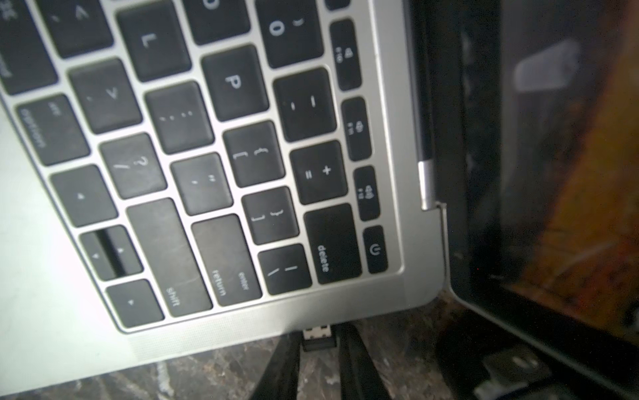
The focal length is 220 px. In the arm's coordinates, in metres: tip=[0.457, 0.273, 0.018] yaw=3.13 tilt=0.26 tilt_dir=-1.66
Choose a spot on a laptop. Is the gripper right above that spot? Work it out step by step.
Laptop: at (214, 213)
Going straight down, the gripper lands at: (317, 333)
Gap right in the image ~ -0.036 m
Gap up in the image ~ 0.052 m
Image right, in the arm's axes = (cos(yaw), sin(yaw)) = (cos(3.13), sin(3.13)) = (-1.000, 0.012)
Image up, in the arm's axes = (-sin(yaw), cos(yaw)) = (-0.012, -1.000)
Move = gap right * image right + gap up * image up = -0.036 * (-1.000, 0.012) + 0.052 * (-0.012, -1.000) = (0.035, -0.052) m
New position = tip + move = (0.457, 0.273) + (0.035, -0.052) = (0.492, 0.221) m
Length of the move = sqrt(0.035**2 + (-0.052)**2) = 0.063 m
Lined up (within 0.02 m)? 0.063 >= 0.02, so no
